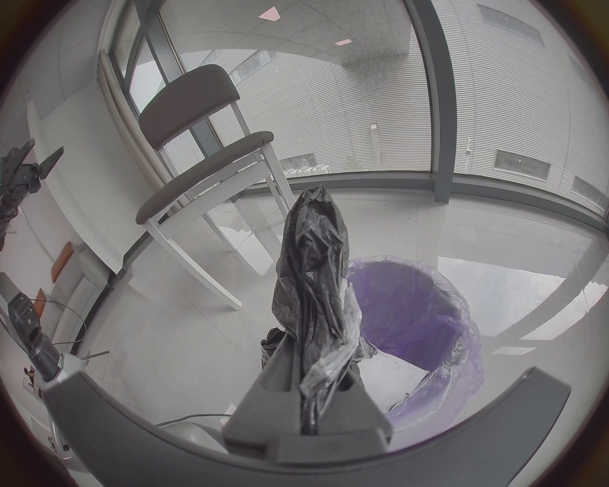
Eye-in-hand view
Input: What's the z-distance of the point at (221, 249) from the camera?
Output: 86.9 centimetres.
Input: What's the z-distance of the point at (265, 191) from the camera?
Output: 119.7 centimetres.
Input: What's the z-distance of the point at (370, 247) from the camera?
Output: 55.4 centimetres.
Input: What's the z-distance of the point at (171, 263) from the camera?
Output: 100.6 centimetres.
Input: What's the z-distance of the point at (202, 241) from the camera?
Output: 104.2 centimetres.
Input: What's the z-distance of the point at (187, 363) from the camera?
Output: 44.9 centimetres.
